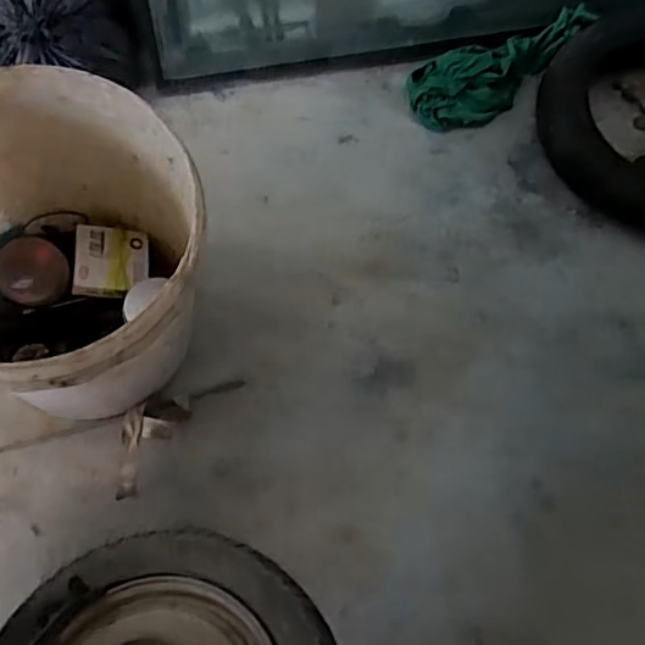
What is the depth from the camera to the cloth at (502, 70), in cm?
108.9
